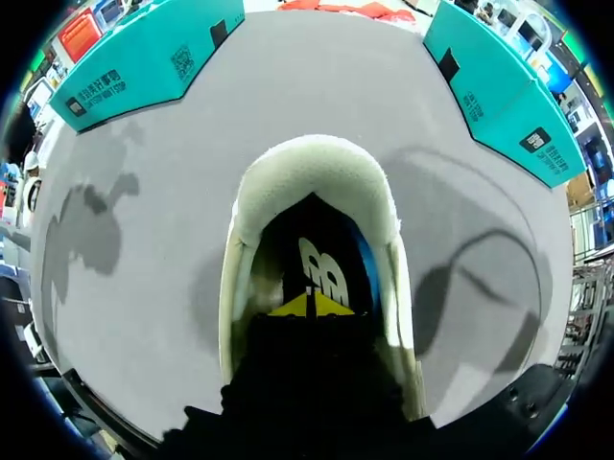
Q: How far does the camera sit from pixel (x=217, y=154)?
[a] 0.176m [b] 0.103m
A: a
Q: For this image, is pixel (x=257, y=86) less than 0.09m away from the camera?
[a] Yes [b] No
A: b
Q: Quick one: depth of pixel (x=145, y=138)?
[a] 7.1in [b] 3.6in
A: a
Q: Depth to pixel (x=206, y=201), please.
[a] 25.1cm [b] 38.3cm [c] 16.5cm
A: c
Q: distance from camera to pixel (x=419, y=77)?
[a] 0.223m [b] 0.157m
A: a
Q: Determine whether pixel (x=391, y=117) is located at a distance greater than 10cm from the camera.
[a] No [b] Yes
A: b
